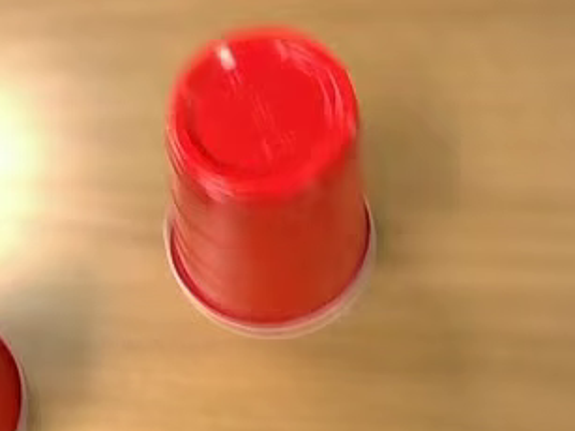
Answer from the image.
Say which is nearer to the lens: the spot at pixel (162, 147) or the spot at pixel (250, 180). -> spot at pixel (250, 180)
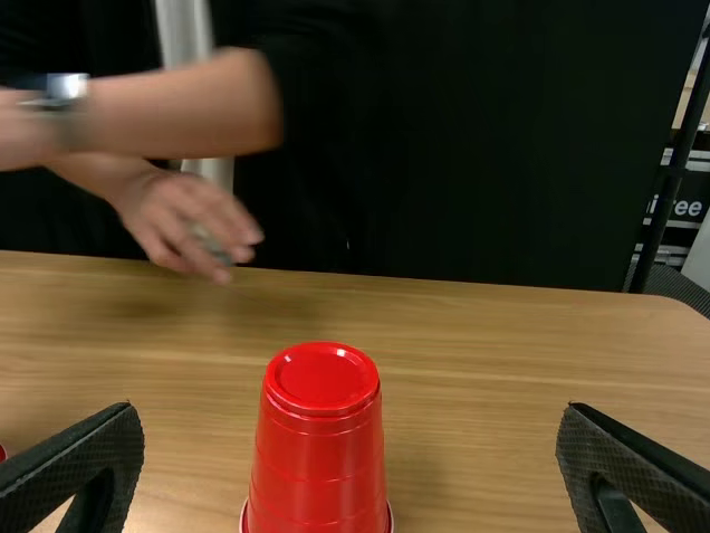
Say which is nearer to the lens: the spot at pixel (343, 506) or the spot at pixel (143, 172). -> spot at pixel (343, 506)
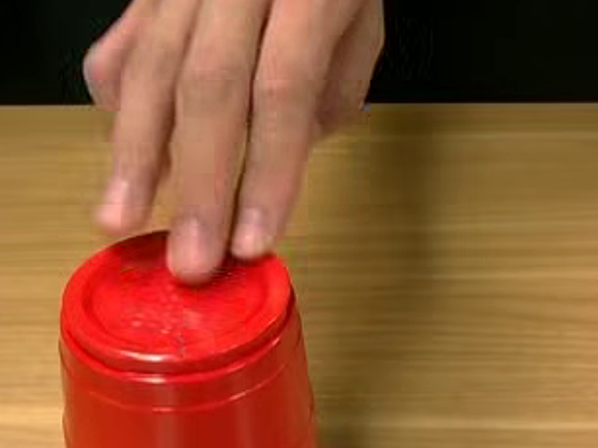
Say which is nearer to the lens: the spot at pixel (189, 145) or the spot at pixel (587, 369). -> spot at pixel (189, 145)
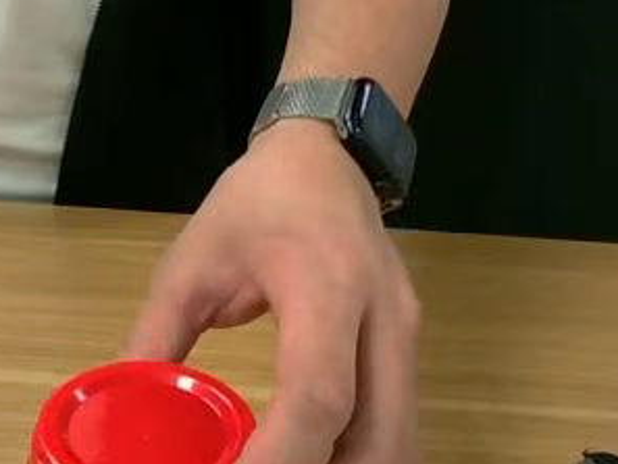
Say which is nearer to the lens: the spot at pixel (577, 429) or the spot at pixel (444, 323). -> spot at pixel (577, 429)
